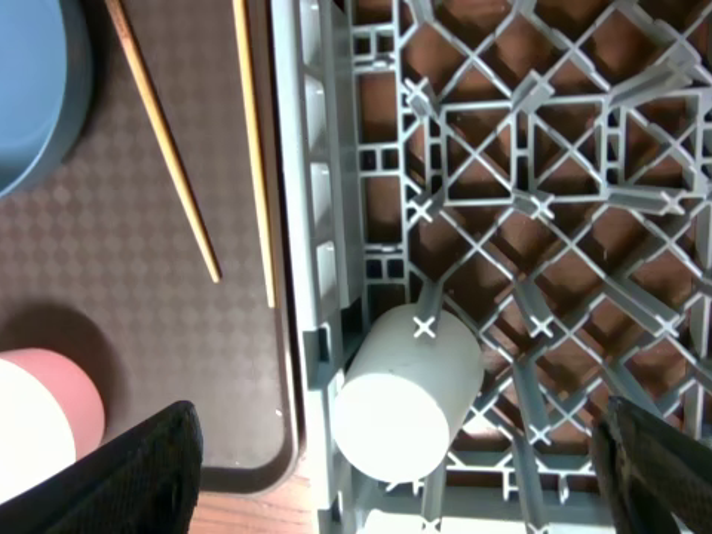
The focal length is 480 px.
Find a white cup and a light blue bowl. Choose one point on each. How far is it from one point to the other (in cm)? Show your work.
White cup: at (405, 398), depth ≈ 22.7 cm
Light blue bowl: at (3, 46), depth ≈ 32.4 cm
Offset across the image ≈ 34.3 cm
Depth offset = 32.4 - 22.7 = 9.7 cm
Total distance = sqrt(offset across the image^2 + depth offset^2) = sqrt(34.3^2 + 9.7^2) = 35.6 cm
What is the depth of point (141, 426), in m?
0.087
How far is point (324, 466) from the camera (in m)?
0.240
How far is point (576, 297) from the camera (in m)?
0.300
